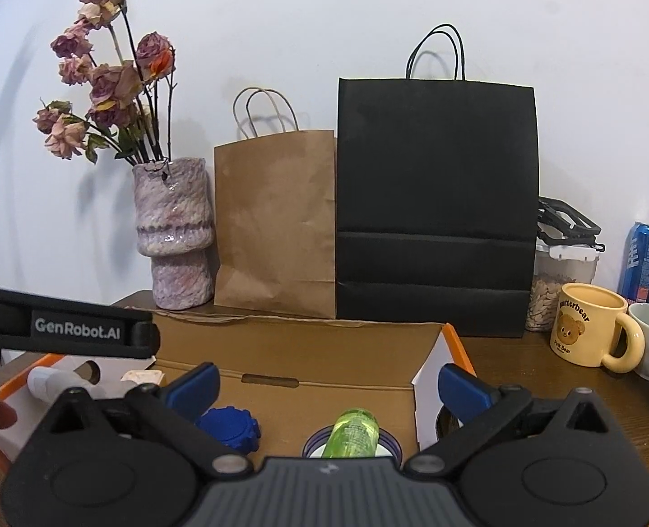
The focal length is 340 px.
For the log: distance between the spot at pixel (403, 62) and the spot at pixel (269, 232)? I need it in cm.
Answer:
~33.7 cm
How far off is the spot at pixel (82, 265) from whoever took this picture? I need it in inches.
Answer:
~27.8 in
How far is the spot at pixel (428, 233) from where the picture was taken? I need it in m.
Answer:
~0.392 m
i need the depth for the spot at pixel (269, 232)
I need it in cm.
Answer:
~48.5 cm
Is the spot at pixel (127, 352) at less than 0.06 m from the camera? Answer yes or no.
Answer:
No
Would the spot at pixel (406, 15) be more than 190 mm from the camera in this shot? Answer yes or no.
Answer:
Yes
